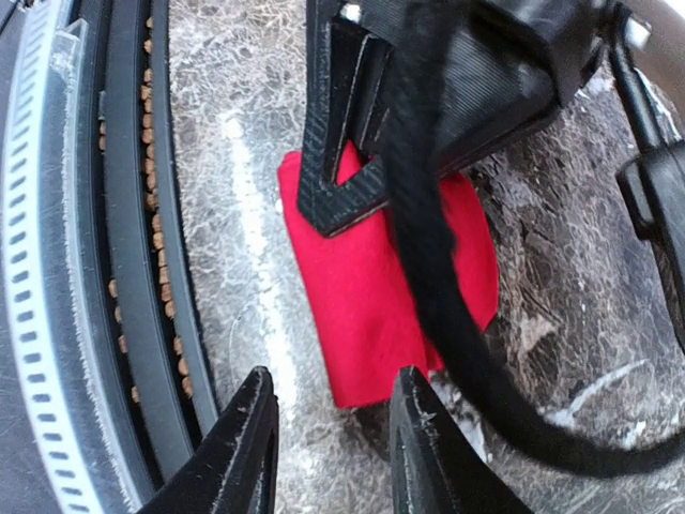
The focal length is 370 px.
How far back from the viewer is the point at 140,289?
0.141 metres

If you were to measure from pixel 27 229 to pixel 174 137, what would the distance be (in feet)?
0.331

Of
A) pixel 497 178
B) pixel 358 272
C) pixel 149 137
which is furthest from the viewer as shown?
pixel 149 137

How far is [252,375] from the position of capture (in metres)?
0.074

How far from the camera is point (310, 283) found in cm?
11.1

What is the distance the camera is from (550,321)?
121mm

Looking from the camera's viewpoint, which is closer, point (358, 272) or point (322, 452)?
point (358, 272)

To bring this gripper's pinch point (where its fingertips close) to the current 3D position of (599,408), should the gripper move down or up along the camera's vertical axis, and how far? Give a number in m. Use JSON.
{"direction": "down", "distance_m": 0.032}

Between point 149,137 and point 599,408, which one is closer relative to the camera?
point 599,408

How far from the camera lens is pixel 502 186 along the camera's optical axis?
0.417ft

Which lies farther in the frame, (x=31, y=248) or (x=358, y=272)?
(x=31, y=248)

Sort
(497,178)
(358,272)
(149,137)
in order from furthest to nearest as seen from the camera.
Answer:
1. (149,137)
2. (497,178)
3. (358,272)

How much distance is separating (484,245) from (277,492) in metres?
0.125

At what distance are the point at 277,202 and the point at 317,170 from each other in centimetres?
3.6

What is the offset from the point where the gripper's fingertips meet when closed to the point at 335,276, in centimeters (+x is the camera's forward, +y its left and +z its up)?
(2.6, 0.0, 2.5)

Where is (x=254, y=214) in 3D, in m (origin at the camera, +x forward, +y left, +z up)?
(0.137, 0.030, 0.017)

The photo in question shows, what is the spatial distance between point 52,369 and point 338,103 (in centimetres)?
17.8

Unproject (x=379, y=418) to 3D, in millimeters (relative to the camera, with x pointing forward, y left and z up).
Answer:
(126, -18, -59)

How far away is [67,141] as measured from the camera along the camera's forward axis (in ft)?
0.487

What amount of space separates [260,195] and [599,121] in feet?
0.491

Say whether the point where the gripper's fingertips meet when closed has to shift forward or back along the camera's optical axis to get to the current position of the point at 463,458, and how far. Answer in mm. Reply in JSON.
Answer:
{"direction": "back", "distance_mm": 34}

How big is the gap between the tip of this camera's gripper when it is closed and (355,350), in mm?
21

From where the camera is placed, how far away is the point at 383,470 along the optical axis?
0.125m

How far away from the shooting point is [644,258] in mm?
117

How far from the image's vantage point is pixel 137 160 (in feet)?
0.483

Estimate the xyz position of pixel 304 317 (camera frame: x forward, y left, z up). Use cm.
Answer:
(13.2, 1.0, -2.2)

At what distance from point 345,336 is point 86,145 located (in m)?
0.158
